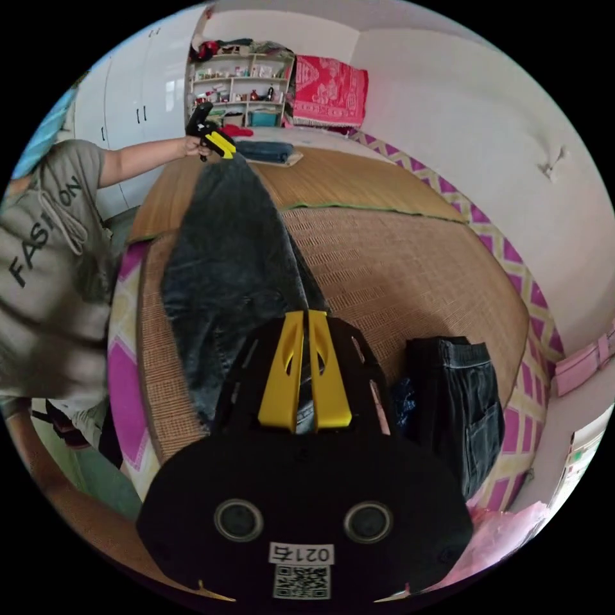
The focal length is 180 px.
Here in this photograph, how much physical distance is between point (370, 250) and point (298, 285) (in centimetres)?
32.8

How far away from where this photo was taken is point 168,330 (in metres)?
0.341

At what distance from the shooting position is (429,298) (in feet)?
1.777

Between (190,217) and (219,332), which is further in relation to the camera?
(190,217)

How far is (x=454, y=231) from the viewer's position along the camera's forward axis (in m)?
0.958

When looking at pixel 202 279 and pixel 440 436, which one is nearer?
pixel 440 436

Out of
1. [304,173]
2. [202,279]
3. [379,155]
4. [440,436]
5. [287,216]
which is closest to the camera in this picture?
[440,436]

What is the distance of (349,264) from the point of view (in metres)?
0.531

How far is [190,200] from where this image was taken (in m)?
0.574

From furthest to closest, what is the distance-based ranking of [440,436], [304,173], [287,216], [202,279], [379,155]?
[379,155]
[304,173]
[287,216]
[202,279]
[440,436]

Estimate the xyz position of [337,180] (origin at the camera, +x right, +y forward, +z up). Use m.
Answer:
(0.167, 0.877, 0.709)

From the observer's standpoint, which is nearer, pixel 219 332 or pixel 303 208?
pixel 219 332

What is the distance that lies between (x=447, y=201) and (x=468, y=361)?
1836 mm

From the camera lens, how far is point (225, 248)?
1.537 feet

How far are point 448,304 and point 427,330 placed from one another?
0.198 metres

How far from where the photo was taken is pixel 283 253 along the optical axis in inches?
18.99

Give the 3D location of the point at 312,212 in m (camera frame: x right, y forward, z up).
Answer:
(0.017, 0.638, 0.359)

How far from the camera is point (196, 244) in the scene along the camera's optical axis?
45.7 centimetres

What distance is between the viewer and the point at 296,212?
61.6 centimetres

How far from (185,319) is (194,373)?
120 millimetres

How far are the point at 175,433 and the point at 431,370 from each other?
1.713ft

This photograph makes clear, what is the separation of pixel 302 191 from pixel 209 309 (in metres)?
0.658

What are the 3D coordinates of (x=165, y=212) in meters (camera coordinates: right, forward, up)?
(-0.549, 0.526, 0.371)
